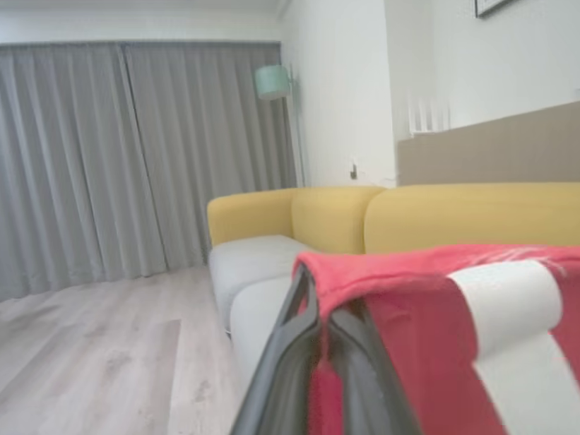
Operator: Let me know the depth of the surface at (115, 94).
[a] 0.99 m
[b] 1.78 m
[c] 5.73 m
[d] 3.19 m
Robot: [d] 3.19 m
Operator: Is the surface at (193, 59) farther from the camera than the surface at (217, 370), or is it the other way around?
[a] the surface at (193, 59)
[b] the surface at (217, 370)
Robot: [a] the surface at (193, 59)
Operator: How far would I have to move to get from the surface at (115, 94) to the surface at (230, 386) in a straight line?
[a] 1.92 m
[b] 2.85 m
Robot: [b] 2.85 m
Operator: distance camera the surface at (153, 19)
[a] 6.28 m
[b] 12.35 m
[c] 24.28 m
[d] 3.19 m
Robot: [d] 3.19 m
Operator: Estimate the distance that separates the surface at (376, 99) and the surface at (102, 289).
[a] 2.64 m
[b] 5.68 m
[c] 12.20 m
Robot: [a] 2.64 m
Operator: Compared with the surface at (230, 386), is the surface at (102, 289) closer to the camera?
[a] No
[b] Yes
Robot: [a] No
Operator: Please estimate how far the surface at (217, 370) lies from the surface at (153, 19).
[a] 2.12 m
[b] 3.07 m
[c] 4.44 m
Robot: [b] 3.07 m
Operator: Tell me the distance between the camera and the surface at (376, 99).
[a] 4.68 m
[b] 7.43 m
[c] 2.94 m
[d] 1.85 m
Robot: [d] 1.85 m
